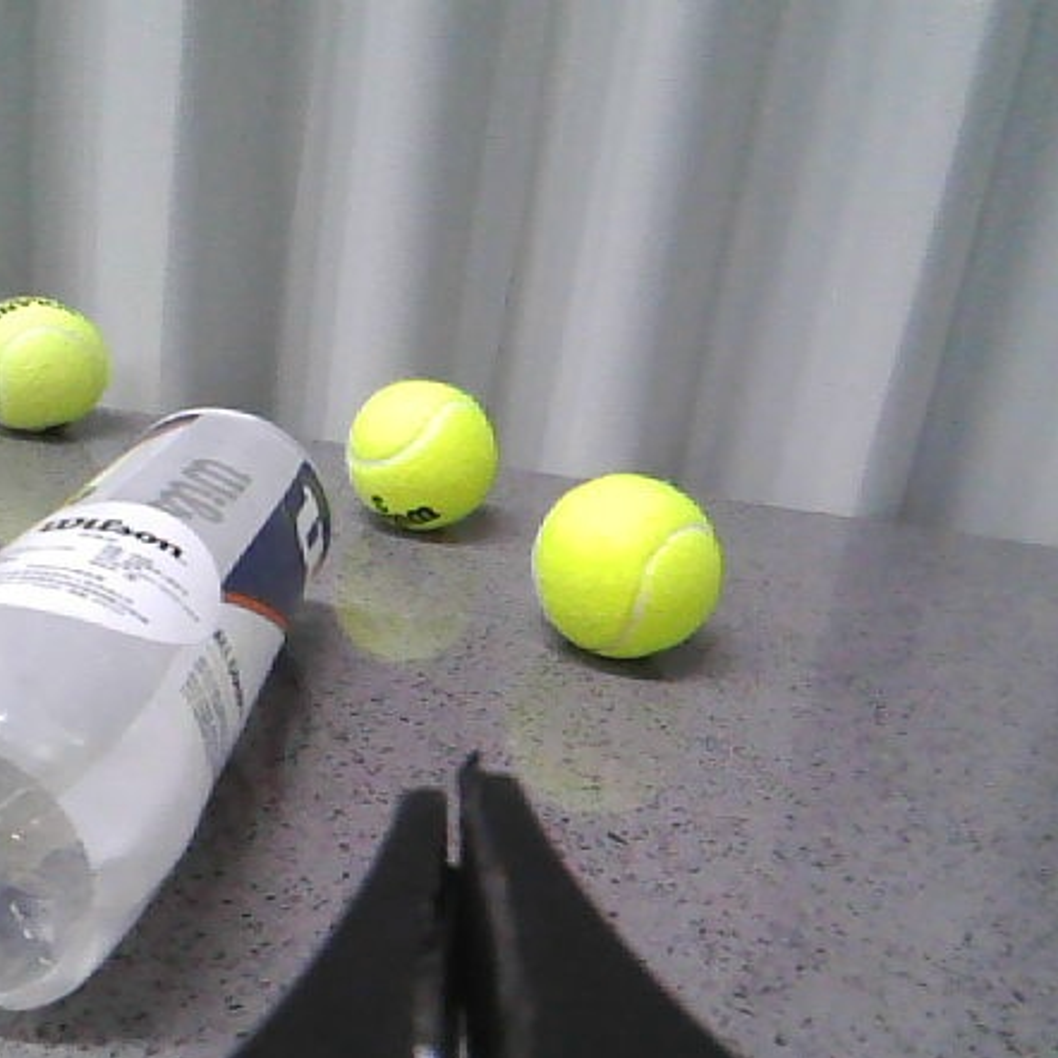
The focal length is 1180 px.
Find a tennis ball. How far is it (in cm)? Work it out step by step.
Position in the image: (625, 549)
Edge pixels: (540, 593), (715, 535)
Size in the image = sqrt((715 - 540)^2 + (593 - 535)^2) = 184 px
Real size: about 6.4 cm
Depth = focal length * real size / size in the image = 1180 * 6.4 / 184 = 41.0 cm
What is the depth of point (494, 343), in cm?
67.1
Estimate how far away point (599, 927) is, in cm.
8.6
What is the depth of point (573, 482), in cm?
65.0
